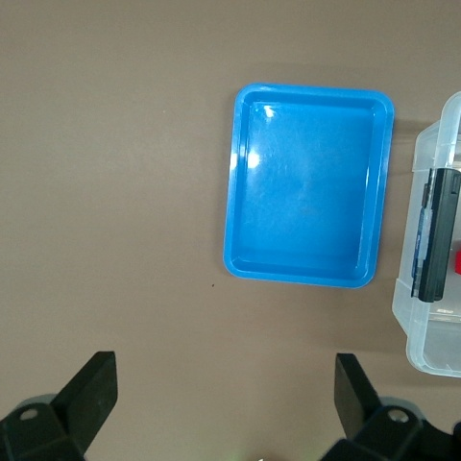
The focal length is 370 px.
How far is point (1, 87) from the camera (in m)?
0.671
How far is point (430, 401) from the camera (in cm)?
69.7
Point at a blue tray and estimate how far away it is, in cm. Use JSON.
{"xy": [310, 146], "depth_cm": 65.1}
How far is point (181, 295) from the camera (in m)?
0.700
